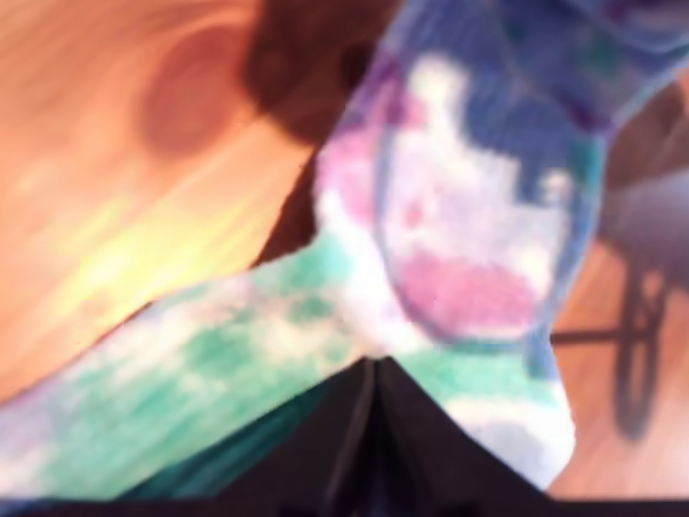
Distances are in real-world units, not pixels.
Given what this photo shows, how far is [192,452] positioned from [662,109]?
193 millimetres

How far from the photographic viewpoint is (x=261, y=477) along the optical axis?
3.37 inches

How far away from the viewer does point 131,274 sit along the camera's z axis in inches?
4.64

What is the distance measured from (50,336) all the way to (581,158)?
5.38 inches

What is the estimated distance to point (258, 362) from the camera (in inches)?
4.73

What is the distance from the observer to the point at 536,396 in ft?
0.481

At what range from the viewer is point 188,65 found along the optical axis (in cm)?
13.0

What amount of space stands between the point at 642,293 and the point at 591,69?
2.98 inches

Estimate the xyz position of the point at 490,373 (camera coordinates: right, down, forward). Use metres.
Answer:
(0.034, 0.027, 0.145)

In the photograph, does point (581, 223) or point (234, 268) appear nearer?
point (234, 268)

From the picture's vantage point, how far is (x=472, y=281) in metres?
0.149

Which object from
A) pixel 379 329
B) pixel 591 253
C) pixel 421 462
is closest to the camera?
pixel 421 462

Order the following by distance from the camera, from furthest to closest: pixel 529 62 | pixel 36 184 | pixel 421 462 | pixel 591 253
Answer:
pixel 591 253, pixel 529 62, pixel 36 184, pixel 421 462

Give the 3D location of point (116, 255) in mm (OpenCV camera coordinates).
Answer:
(-42, -1, 117)

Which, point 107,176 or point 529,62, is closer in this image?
point 107,176

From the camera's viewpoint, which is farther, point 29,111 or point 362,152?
point 362,152

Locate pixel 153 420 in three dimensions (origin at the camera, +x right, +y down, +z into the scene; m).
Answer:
(-0.033, 0.028, 0.110)

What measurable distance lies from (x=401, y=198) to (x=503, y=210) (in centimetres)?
3.0

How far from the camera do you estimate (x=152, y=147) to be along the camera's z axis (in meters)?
0.123

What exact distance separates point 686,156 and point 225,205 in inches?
6.86

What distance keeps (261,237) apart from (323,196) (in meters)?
0.016

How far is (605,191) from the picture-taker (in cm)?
19.3

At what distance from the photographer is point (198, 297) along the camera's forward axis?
0.117m
